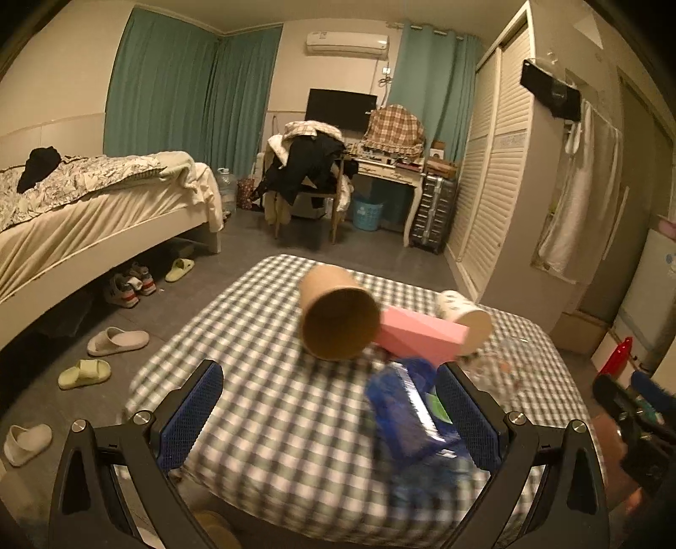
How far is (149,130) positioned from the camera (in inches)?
75.58

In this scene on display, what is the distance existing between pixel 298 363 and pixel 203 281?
4.087 ft

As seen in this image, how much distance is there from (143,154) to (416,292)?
9.973 feet

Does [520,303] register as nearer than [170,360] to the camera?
No

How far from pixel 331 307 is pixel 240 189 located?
8.824 feet

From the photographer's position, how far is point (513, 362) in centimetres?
30.6

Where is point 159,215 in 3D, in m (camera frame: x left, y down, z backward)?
(0.826, -0.355, -1.033)

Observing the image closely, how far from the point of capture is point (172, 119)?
2158mm

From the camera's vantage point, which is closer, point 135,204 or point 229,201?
point 135,204

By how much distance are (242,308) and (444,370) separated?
0.278 m

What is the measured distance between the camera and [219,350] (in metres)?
0.256

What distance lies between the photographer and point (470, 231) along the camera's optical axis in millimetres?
1756

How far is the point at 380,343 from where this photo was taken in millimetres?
294

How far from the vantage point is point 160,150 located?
2.220 meters

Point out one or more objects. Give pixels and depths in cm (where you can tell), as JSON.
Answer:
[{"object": "pink box", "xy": [416, 338], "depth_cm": 26.1}, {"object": "blue transparent cup", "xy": [416, 422]}, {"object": "wardrobe", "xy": [507, 178], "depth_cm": 117.0}, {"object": "bed", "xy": [85, 220]}, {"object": "brown paper cup", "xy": [338, 320], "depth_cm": 32.6}, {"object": "checked table", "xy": [270, 422], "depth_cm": 19.5}]

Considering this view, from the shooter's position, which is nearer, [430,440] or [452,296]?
[430,440]

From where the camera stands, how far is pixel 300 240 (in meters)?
2.062

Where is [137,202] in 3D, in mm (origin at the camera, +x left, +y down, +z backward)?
(854, -387, -883)
